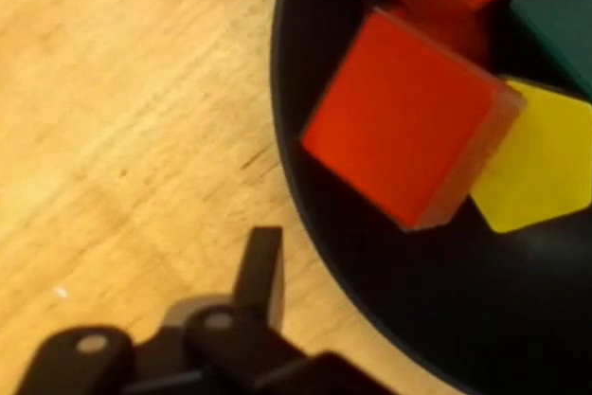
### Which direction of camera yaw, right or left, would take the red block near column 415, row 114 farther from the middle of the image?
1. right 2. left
2

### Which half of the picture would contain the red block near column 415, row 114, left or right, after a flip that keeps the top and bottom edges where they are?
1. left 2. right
1

